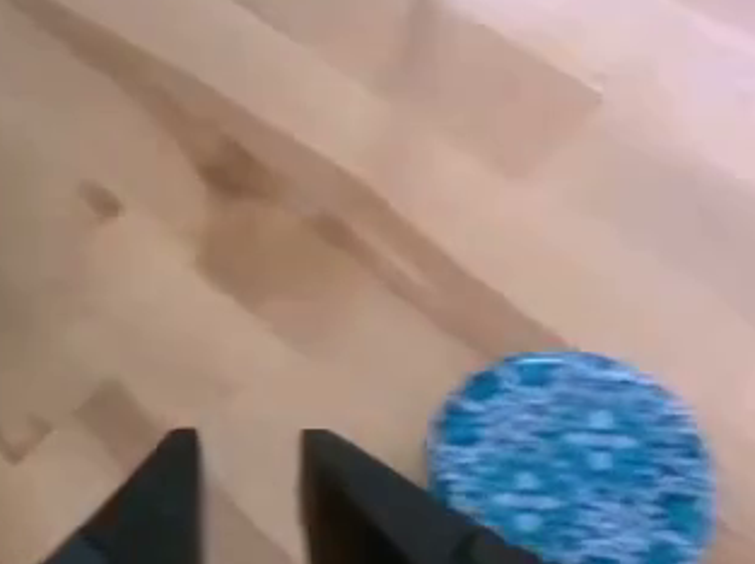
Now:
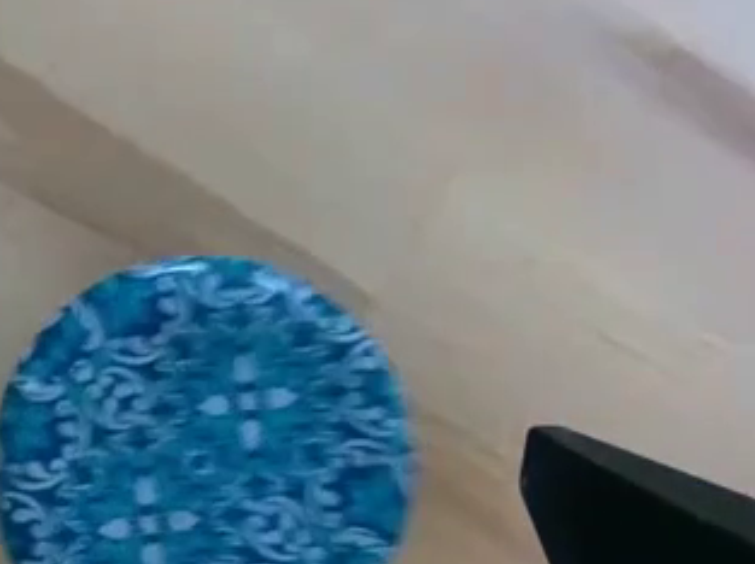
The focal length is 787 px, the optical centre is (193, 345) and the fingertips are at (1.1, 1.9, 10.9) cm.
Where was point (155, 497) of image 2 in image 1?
[531, 485]
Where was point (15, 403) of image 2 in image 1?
[451, 411]
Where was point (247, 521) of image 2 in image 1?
[592, 512]
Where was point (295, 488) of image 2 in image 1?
[627, 499]
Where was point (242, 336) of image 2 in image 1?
[603, 399]
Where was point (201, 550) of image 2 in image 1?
[559, 523]
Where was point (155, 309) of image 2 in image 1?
[547, 374]
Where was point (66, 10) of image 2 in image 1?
[483, 224]
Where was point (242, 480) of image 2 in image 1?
[590, 487]
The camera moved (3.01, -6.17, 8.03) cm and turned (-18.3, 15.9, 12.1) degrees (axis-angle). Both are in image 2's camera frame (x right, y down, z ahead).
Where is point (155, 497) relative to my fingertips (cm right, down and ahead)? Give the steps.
Match in image 1: (531, 485)
Lens distortion: small
Without the rotation = (531, 485) rotated by (18.3, -15.9, -12.1) degrees = (290, 184)
Disparity in y = 184 - 497 = -313 px
Pixels from centre = 184 - 345 = -161 px
Depth = (focal length · move down - pixels from centre · move ahead) / disparity = (787 · (-6.17) - (-161) · 8.03) / (-313) = (-4855.79 - (-1292.83)) / (-313) = -3562.96 / (-313) = 11.4 cm
Right of the camera = (x - centre x) · depth / focal length = (155 - 193) · 11.4 / 787 = -0.6 cm
Down from the camera = (y - centre y) · depth / focal length = (497 - 345) · 11.4 / 787 = 2.2 cm
Offset = (right, down, depth) - fingertips = (-0.6, 2.2, 11.4) - (1.1, 1.9, 10.9) = (-1.7, 0.3, 0.5) cm
Between the fingers? yes
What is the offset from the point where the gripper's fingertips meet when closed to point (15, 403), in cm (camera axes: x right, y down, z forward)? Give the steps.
Match in image 1: (451, 411)
Lens distortion: small
Without the rotation = (451, 411) rotated by (18.3, -15.9, -12.1) degrees = (209, 127)
Disparity in y = 127 - 403 = -276 px
Pixels from centre = 127 - 345 = -218 px
Depth = (focal length · move down - pixels from centre · move ahead) / disparity = (787 · (-6.17) - (-218) · 8.03) / (-276) = (-4855.79 - (-1750.54)) / (-276) = -3105.25 / (-276) = 11.3 cm
Right of the camera = (x - centre x) · depth / focal length = (15 - 193) · 11.3 / 787 = -2.6 cm
Down from the camera = (y - centre y) · depth / focal length = (403 - 345) · 11.3 / 787 = 0.8 cm
Offset = (right, down, depth) - fingertips = (-2.6, 0.8, 11.3) - (1.1, 1.9, 10.9) = (-3.7, -1.1, 0.4) cm
Between the fingers? maybe
